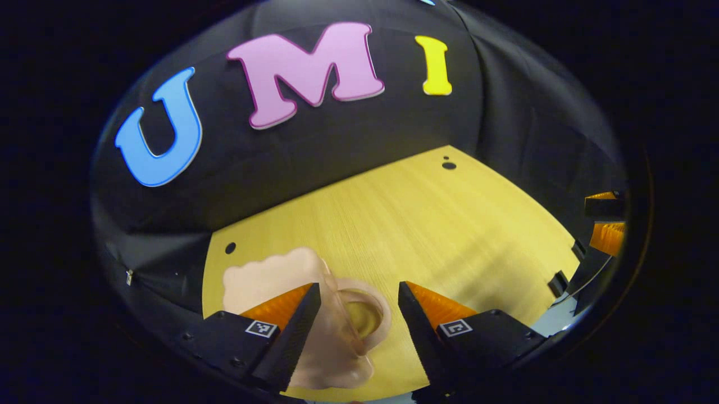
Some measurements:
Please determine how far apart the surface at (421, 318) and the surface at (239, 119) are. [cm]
51.5 centimetres
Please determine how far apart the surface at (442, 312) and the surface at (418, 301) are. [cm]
2.1 centimetres
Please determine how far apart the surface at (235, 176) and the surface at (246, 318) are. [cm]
48.3 centimetres
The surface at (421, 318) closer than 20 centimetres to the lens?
Yes
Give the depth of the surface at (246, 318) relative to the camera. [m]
0.067 metres
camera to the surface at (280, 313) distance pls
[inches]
3.3 inches
